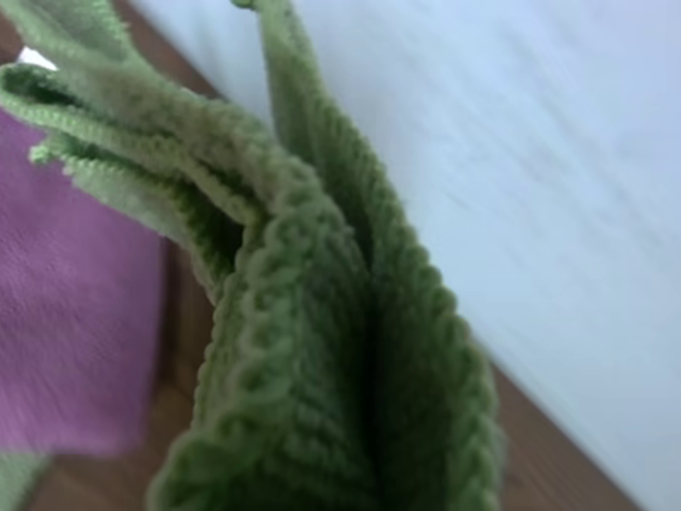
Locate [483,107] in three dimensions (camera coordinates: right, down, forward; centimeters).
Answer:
(8.2, -8.5, 26.0)

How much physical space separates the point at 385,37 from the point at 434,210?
0.120 m

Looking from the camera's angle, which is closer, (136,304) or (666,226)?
(136,304)

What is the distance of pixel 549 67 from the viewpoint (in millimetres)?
234

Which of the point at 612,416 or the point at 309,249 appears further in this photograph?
the point at 612,416

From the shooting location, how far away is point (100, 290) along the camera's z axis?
0.182m

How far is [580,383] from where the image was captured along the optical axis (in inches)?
15.22

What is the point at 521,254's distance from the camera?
321 mm

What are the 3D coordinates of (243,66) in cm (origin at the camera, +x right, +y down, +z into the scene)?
(-6.2, -12.2, 29.7)

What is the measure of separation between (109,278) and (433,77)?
0.642 ft

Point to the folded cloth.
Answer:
(308, 312)

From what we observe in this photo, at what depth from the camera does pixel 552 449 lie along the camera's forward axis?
1.336 ft

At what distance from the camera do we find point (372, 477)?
0.065 metres

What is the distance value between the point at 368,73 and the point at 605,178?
0.496ft

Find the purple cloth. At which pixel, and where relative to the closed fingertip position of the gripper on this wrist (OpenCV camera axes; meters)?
(12,270), offset (-0.119, -0.029, 0.072)

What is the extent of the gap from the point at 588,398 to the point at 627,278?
0.481ft

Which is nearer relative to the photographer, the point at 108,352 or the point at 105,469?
the point at 108,352

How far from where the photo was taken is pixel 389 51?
258 millimetres

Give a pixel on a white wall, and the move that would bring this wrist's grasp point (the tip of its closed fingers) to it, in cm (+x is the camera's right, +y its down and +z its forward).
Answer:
(578, 169), offset (13.7, -8.4, 16.9)

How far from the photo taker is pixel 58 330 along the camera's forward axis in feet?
0.556
